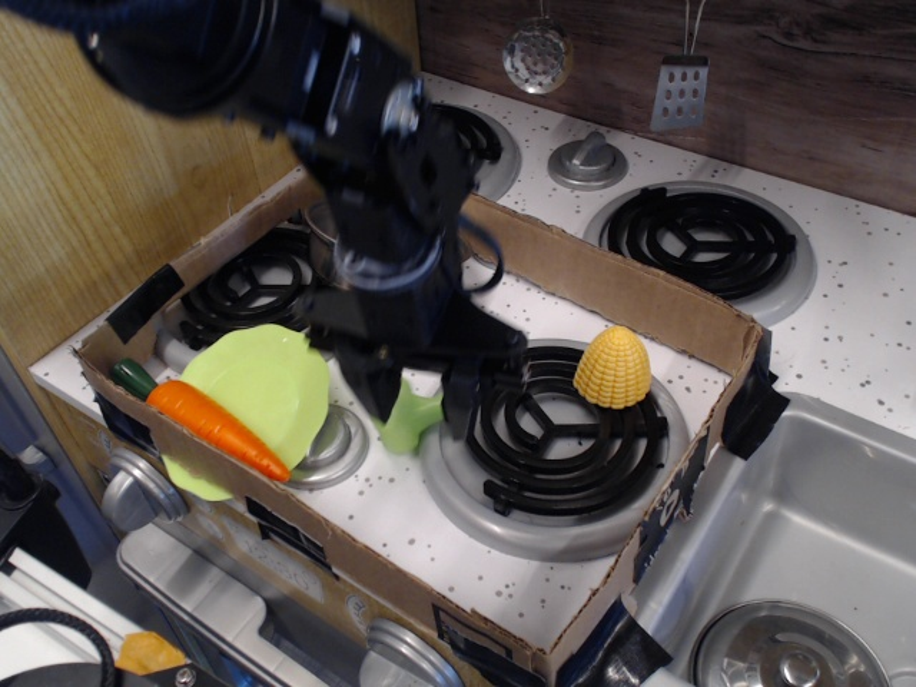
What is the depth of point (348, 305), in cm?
36.2
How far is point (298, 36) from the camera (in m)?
0.23
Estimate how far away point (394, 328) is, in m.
0.34
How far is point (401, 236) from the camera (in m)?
0.30
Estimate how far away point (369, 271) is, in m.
0.31
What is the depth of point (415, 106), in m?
0.27
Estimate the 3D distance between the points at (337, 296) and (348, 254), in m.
0.05
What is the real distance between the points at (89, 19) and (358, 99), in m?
0.10
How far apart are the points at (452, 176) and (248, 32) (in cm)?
11.9
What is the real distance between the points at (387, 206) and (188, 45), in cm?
10.5
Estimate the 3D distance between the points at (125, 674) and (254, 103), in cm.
17.6
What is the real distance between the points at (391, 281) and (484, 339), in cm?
5.3
